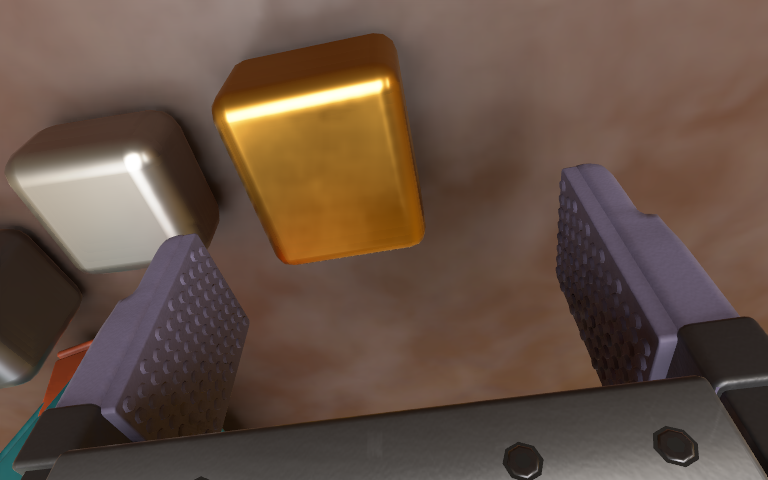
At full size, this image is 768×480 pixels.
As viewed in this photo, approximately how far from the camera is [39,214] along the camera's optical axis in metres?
0.141

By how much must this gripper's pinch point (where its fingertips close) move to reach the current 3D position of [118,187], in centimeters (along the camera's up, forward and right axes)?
(1.9, 0.3, -7.7)

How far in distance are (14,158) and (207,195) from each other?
53 millimetres

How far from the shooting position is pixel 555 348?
238mm

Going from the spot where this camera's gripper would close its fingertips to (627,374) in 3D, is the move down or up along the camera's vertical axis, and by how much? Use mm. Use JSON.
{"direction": "down", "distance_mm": 22}

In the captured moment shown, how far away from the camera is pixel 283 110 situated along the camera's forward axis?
0.382 feet

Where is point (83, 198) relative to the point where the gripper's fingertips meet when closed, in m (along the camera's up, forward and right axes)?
(0.016, 0.006, -0.088)

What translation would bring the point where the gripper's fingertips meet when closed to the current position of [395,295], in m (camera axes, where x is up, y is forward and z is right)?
(-0.021, 0.079, 0.005)

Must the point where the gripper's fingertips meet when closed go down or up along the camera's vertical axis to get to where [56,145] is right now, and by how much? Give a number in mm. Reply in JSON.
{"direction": "up", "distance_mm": 31}

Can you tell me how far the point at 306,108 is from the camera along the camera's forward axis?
4.56 inches

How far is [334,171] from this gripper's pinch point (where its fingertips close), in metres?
0.027

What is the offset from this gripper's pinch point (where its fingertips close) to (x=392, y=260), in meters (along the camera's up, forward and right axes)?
(-0.005, 0.065, 0.003)

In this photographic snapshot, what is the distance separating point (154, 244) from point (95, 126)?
0.039 meters

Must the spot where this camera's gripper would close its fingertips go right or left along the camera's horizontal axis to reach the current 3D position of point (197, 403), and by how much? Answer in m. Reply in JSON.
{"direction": "left", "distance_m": 0.045}

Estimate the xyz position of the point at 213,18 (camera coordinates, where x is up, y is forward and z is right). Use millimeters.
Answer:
(63, 134, -49)

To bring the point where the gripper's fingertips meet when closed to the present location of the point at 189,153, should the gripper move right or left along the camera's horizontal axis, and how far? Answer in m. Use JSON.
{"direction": "left", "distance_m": 0.064}

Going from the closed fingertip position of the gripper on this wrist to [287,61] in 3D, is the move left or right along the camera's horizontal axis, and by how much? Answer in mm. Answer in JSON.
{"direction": "left", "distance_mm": 27}

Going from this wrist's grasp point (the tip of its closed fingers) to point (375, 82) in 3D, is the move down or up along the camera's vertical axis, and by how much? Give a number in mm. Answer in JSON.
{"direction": "up", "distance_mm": 42}

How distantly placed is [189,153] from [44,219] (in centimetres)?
4.7

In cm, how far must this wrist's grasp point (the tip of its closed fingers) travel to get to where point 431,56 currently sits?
6.2
